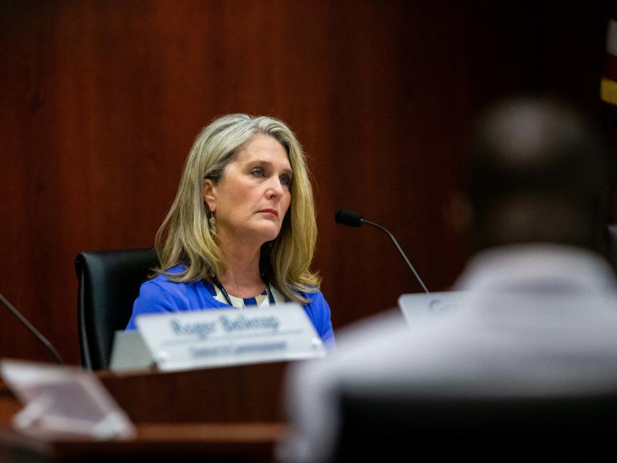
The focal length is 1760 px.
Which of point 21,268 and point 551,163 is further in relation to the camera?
point 21,268

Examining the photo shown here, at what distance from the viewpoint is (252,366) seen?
424 cm

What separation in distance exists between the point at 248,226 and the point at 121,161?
7.23ft

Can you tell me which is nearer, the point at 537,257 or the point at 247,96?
the point at 537,257

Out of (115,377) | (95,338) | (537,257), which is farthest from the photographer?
(95,338)

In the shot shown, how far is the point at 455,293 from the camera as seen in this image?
16.9 feet

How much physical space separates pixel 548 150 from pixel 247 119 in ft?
15.4

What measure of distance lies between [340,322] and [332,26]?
151 centimetres

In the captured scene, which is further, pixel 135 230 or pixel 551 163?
pixel 135 230

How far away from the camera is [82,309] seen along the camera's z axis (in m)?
5.61

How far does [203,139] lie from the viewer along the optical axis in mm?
6498

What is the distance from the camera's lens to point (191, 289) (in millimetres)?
6041

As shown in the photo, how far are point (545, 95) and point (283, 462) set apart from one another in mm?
7215

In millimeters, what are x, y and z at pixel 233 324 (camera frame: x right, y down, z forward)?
(-170, 212, 4026)

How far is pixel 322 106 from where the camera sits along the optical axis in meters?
8.96

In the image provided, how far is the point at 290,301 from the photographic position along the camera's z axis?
21.2 feet

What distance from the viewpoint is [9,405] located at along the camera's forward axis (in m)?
3.32

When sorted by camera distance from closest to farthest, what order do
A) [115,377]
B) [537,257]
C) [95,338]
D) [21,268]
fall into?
1. [537,257]
2. [115,377]
3. [95,338]
4. [21,268]

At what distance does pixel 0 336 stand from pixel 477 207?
20.3 feet

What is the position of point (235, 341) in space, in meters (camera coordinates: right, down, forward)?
(-0.17, 0.25, 4.03)

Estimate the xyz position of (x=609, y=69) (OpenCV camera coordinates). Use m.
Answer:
(1.40, -0.75, 8.21)

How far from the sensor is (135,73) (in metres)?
8.40

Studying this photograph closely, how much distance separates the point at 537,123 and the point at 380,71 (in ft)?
23.4
